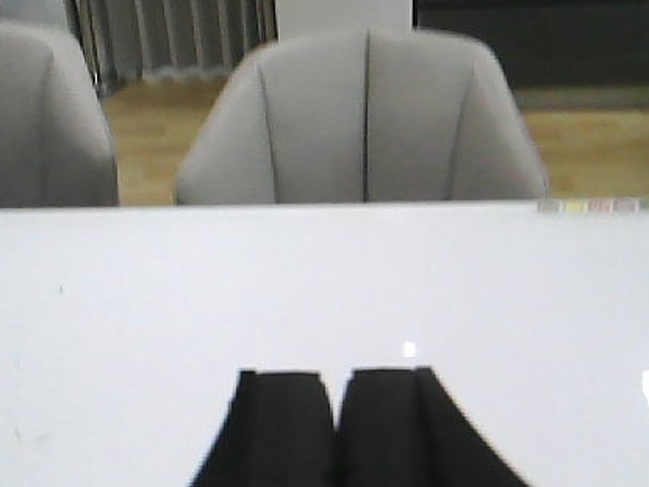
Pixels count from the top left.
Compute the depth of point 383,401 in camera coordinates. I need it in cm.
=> 11.1
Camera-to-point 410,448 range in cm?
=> 10.1
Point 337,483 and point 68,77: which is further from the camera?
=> point 68,77
